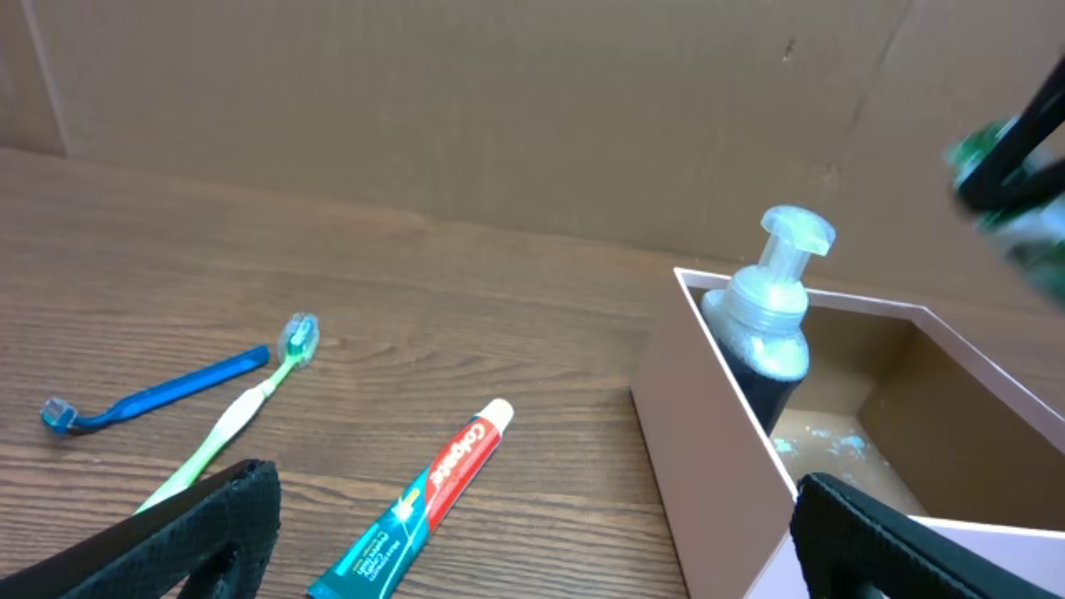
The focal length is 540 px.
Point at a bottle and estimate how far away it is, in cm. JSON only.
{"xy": [752, 313], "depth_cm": 27.9}
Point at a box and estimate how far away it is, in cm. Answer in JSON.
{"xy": [911, 418], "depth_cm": 35.9}
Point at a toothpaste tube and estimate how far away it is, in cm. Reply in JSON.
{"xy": [378, 563], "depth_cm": 24.1}
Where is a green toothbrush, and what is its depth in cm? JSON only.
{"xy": [297, 343], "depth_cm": 34.8}
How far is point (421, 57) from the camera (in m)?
0.51
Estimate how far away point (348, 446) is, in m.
0.31
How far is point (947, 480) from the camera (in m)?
0.33
